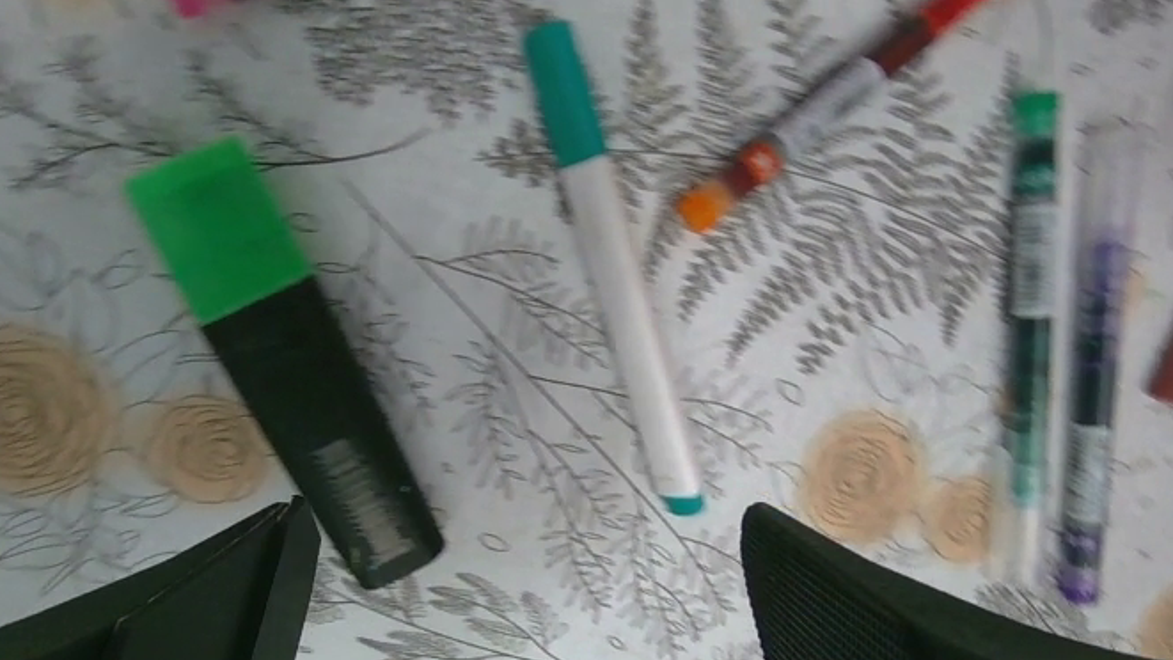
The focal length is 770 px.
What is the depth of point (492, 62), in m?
0.17
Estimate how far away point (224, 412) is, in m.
0.18
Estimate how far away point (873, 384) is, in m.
0.21
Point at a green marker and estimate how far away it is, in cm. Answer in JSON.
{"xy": [203, 203], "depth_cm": 15.3}
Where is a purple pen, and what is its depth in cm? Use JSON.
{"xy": [1113, 139], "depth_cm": 21.1}
